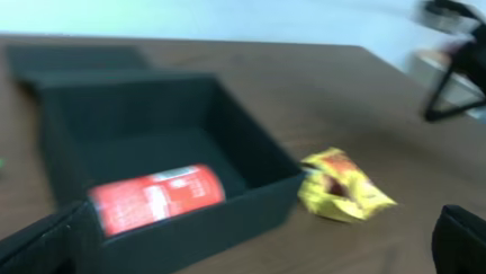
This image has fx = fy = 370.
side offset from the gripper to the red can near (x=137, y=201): left by 9.3 centimetres
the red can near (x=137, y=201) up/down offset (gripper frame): down by 12.0 centimetres
